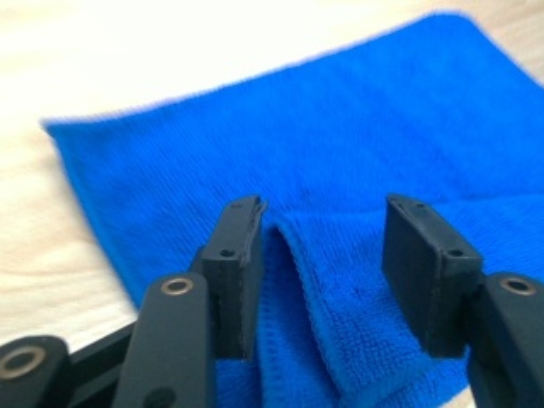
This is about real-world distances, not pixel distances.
[INFO] distance point (403,106) to point (296,322): 153 mm.
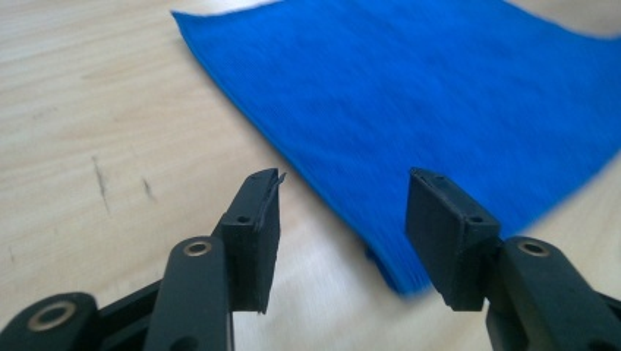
[INFO] distance point (78,106) to point (396,250): 218 mm.
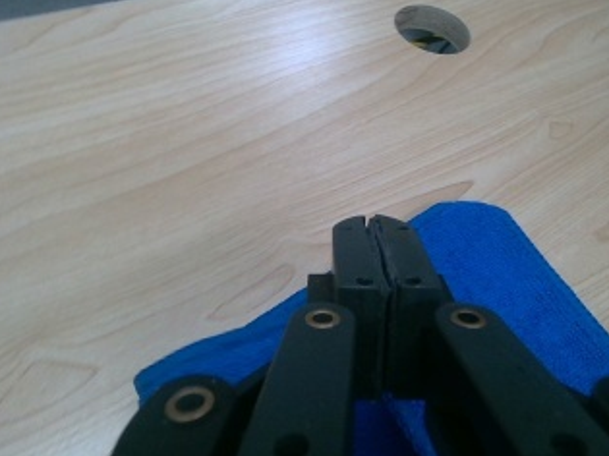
[INFO] distance point (20,275) to point (35,91): 93 mm.
